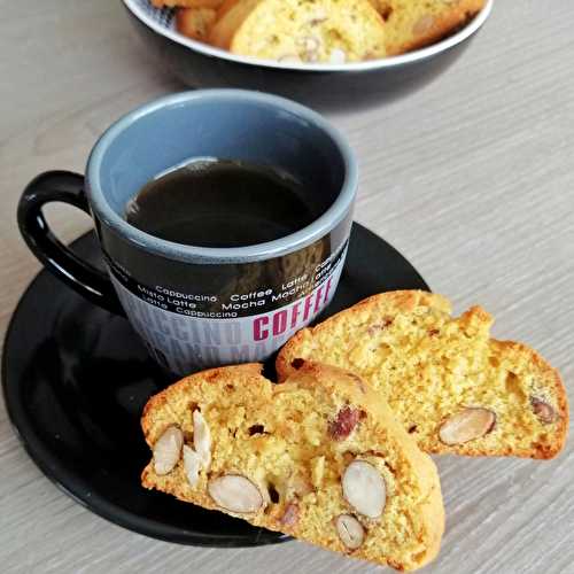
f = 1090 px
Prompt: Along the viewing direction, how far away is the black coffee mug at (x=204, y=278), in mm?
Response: Around 243 millimeters.

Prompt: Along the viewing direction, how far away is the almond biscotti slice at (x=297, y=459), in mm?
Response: Around 251 millimeters.

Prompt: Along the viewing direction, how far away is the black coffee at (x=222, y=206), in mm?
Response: Around 281 millimeters.

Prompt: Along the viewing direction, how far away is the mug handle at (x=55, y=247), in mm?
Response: Around 276 millimeters.

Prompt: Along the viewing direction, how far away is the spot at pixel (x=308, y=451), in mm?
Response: Around 251 millimeters.

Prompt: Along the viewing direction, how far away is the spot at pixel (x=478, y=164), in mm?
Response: Around 362 millimeters.

